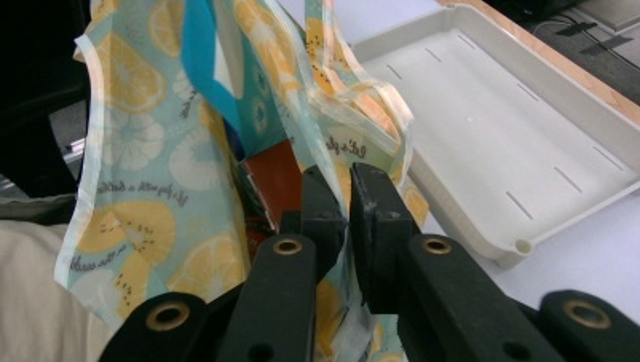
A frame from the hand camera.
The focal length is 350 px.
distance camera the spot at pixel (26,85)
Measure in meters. 0.447
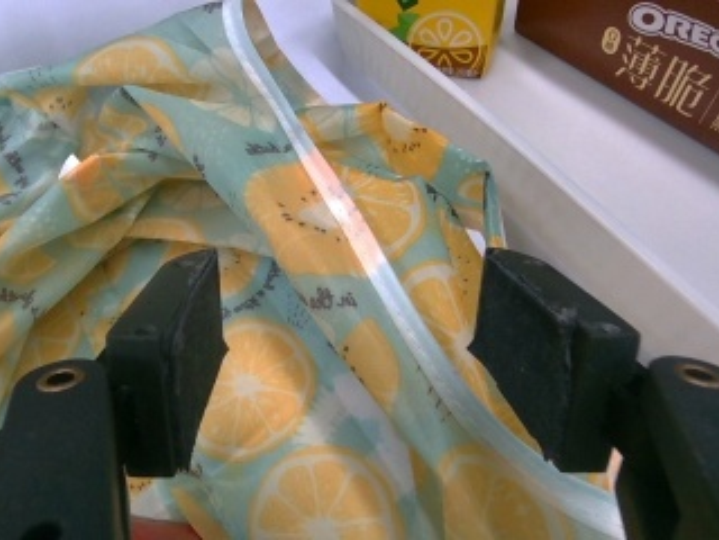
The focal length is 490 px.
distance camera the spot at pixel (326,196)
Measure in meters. 0.143
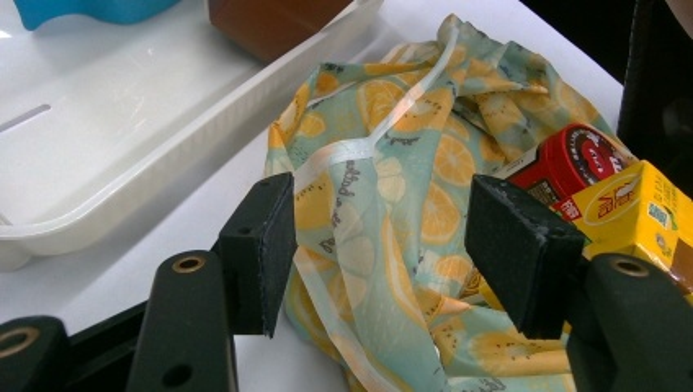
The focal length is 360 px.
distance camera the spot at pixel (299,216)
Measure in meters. 0.144
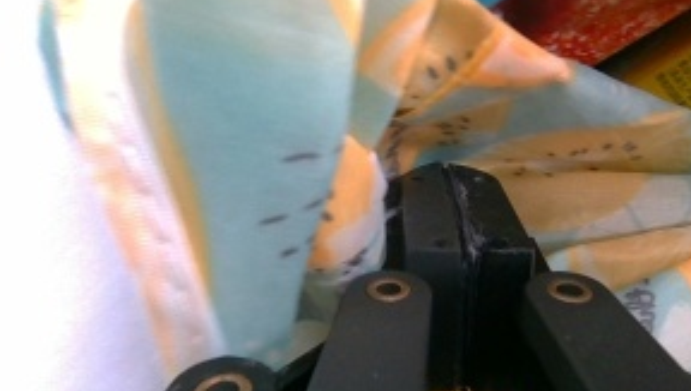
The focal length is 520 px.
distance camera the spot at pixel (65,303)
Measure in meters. 0.083
